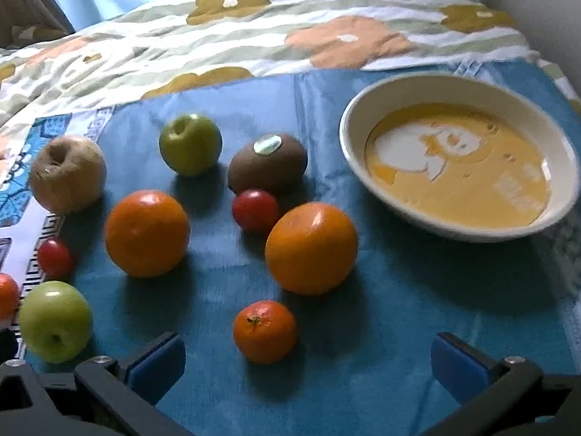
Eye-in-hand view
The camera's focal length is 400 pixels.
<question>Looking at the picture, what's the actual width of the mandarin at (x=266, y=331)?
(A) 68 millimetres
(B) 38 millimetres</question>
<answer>B</answer>
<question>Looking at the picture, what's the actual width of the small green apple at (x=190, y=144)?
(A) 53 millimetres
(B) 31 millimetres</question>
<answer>A</answer>
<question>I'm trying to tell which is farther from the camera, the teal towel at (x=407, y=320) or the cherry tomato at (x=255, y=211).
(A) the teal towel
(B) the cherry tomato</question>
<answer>B</answer>
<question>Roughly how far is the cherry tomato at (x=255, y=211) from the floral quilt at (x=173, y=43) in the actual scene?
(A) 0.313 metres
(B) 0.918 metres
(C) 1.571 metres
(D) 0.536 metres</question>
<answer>B</answer>
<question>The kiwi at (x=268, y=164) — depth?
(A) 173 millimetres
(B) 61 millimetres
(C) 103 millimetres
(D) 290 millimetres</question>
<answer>D</answer>
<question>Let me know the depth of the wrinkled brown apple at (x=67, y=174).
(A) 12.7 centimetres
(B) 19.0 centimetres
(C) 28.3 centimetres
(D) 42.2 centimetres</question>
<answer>C</answer>
